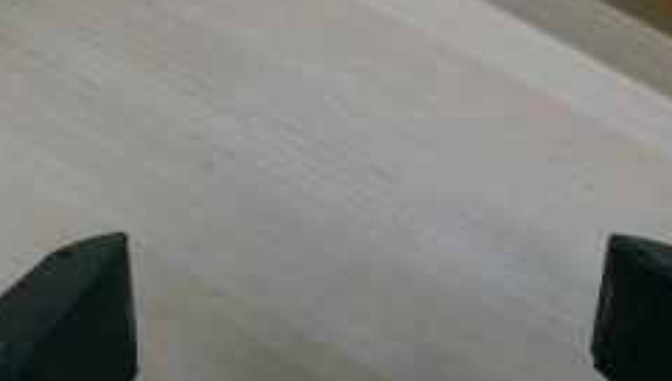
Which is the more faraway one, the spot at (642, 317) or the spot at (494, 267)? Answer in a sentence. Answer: From the camera's viewpoint, the farther of the spot at (642, 317) and the spot at (494, 267) is the spot at (494, 267).
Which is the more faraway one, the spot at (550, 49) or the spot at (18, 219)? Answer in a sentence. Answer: From the camera's viewpoint, the farther of the spot at (550, 49) and the spot at (18, 219) is the spot at (550, 49).
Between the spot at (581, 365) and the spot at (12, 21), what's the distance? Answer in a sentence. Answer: A straight line from the spot at (581, 365) to the spot at (12, 21) would be 156 mm long.
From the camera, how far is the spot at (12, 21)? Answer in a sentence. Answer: From where the picture was taken, the spot at (12, 21) is about 147 mm away.
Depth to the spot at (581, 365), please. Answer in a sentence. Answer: The range from the camera to the spot at (581, 365) is 135 mm.
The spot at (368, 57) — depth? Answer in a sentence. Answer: Measured from the camera, the spot at (368, 57) is 154 mm away.
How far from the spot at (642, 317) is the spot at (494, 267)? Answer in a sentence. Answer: From the spot at (494, 267) to the spot at (642, 317) it is 54 mm.
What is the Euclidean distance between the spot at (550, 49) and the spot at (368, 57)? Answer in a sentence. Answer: The real-world distance between the spot at (550, 49) and the spot at (368, 57) is approximately 48 mm.
